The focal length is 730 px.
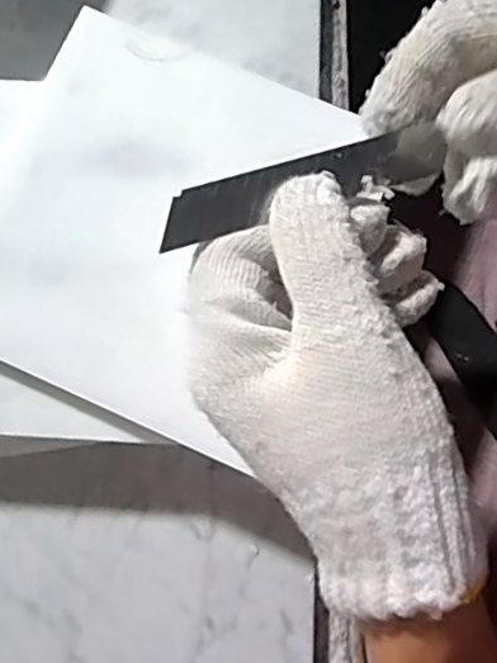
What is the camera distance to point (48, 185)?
11.82 inches

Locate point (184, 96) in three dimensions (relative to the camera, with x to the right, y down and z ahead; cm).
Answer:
(-2.8, -10.2, 30.4)

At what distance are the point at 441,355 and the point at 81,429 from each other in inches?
9.40

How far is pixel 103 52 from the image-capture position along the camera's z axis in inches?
12.03

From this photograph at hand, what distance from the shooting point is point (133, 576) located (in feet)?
1.104

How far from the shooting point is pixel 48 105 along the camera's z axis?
307mm

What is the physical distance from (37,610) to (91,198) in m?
0.180

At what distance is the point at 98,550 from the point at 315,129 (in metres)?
0.207

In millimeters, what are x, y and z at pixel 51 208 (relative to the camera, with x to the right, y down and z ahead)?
(-82, -52, 298)

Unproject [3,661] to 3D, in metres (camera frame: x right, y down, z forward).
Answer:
(-0.105, 0.138, 0.334)

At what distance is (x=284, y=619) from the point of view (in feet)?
1.089

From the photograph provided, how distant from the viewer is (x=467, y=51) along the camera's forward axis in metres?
0.236

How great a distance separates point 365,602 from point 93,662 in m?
0.174

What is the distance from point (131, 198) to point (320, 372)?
133 millimetres

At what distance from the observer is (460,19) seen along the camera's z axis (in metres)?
0.233

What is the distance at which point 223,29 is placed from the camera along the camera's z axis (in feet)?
1.161

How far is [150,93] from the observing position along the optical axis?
305mm
